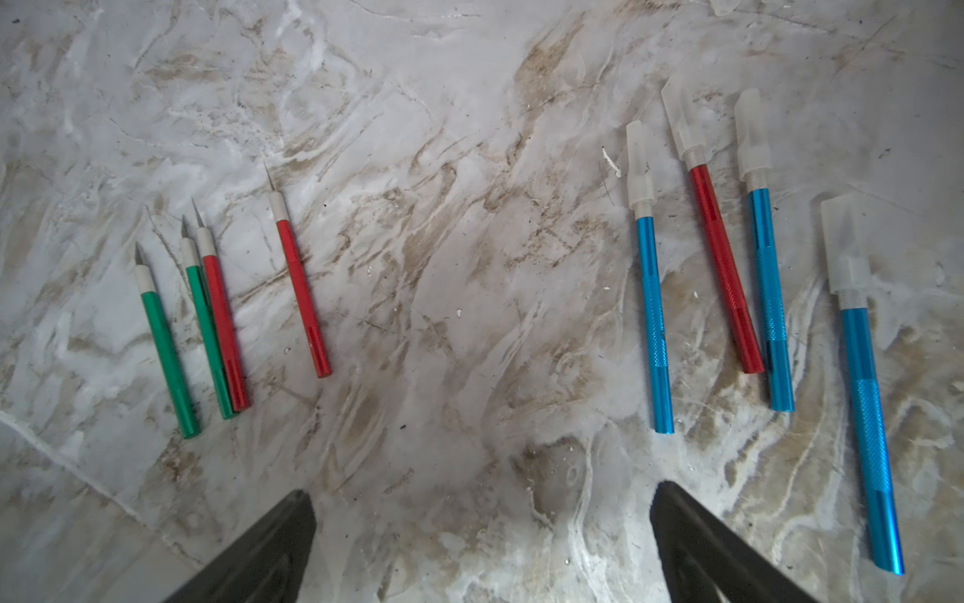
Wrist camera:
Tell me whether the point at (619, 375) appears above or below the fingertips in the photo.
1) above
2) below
1
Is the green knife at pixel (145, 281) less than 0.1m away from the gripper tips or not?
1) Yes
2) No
2
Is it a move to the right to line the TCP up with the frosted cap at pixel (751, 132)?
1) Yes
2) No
1
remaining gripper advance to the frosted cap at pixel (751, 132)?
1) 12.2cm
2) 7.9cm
1
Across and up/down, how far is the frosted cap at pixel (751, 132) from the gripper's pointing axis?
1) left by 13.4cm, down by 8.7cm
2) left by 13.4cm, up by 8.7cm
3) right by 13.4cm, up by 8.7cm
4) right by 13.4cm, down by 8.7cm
3
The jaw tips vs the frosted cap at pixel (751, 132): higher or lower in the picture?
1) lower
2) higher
1
